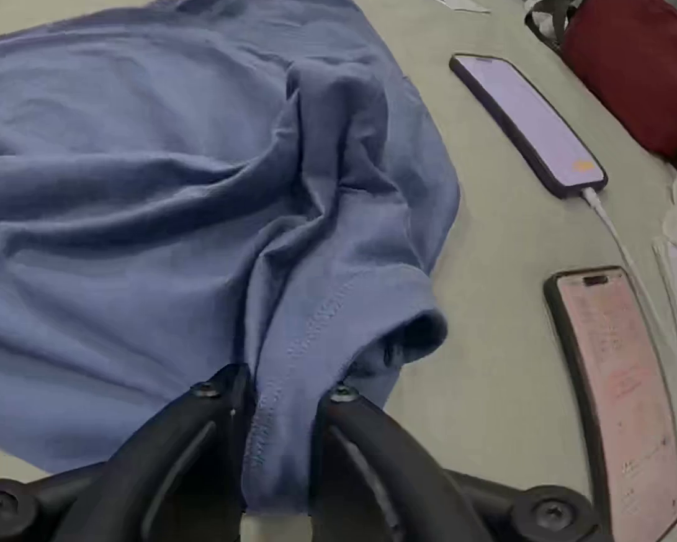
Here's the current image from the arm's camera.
Is the spot at column 96, row 220 or the spot at column 19, row 27 the nearer one?
Answer:
spot at column 96, row 220
The spot at column 311, row 31 is how far from the camera? Report lengths in mm. A rough figure will do.
Answer:
228
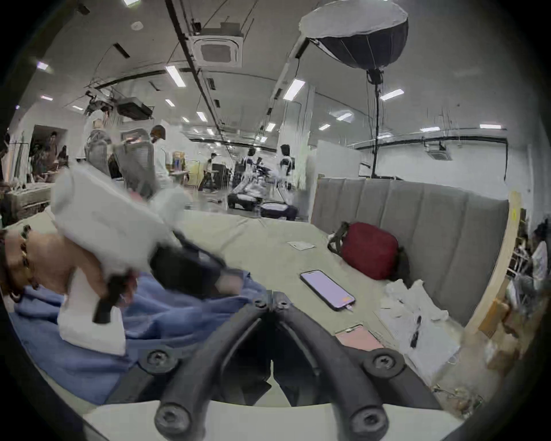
Is the spot at column 224, row 207 or the spot at column 290, row 239 the nearer one?
Answer:
spot at column 290, row 239
The spot at column 401, row 248 is how far from the camera? Report lengths in mm. A rough figure will do.
Answer:
417
